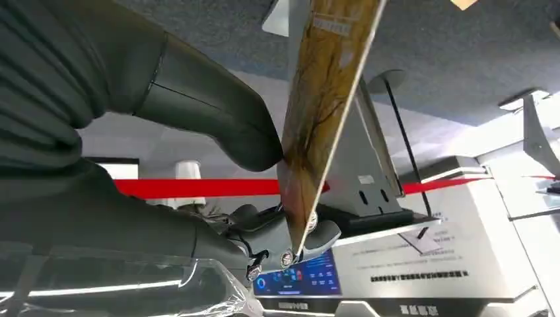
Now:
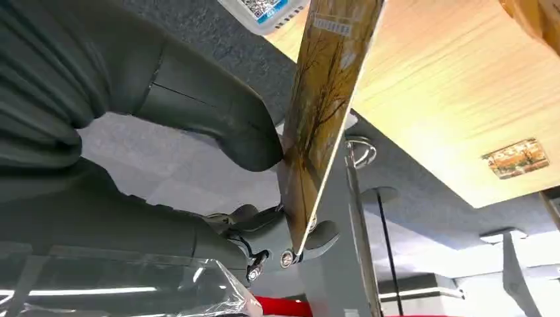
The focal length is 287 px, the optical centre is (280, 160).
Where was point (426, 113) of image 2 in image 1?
out of view
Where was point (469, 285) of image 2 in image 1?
[493, 161]
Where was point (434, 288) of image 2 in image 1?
[456, 170]
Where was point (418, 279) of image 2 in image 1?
[439, 165]
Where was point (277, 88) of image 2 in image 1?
out of view
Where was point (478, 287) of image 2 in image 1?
[500, 160]
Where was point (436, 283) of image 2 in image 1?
[458, 165]
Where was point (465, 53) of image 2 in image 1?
out of view
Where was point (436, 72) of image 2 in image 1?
out of view
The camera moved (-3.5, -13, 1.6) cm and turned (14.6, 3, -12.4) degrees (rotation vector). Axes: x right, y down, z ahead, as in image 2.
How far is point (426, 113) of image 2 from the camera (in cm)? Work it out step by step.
Match in image 1: out of view, so can't triangulate
Depth by eye ≈ 27.9 cm
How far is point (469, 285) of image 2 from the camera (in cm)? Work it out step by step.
Match in image 1: (493, 161)
Lens distortion: small
Corrected for the turn = (493, 161) rotated by (-14.6, -3, 12.4) degrees = (468, 280)
Disparity in y = 280 − 285 = -5 px, too small to triangulate
Depth by eye ≈ 478.7 cm
